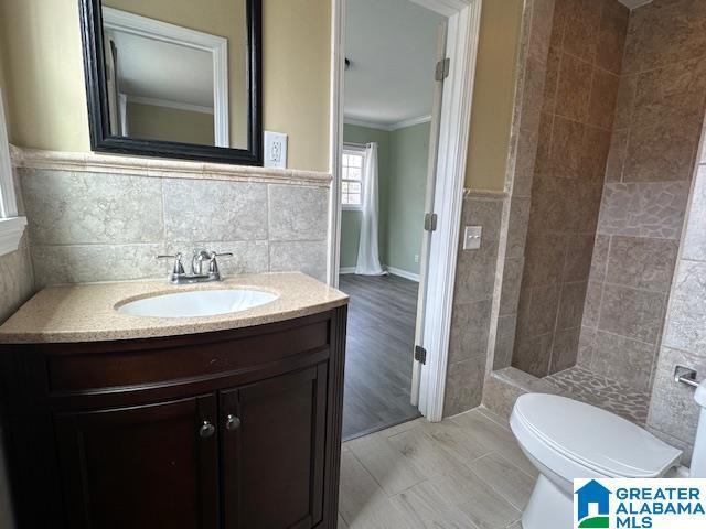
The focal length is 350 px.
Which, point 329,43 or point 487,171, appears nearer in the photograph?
point 329,43

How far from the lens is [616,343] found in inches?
94.0

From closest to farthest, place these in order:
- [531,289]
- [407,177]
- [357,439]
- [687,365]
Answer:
[687,365] → [357,439] → [531,289] → [407,177]

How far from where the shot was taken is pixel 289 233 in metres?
1.40

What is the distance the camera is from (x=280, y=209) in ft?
4.47

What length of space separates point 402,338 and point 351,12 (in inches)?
101

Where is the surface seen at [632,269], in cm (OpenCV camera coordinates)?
(186, 3, 229)

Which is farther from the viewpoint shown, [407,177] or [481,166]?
[407,177]

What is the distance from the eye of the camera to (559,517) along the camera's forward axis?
1.19 m

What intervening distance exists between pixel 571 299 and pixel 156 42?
2737 millimetres

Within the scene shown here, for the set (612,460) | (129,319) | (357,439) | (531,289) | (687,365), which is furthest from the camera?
(531,289)

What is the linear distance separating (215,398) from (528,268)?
78.2 inches

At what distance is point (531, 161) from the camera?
1.89 metres

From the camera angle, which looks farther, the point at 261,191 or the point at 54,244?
the point at 261,191

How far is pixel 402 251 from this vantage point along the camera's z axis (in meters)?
5.81

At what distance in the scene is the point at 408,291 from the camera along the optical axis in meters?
4.83

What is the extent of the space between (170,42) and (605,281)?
9.29ft

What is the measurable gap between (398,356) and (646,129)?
2252 mm

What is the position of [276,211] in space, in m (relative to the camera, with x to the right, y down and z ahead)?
(-0.30, -0.21, 1.36)

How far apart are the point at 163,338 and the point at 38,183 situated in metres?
0.68

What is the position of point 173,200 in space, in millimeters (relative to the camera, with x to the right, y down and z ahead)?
(-614, -221, 1182)

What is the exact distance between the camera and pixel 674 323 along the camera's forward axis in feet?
4.34

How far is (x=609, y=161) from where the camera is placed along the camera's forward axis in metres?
2.37
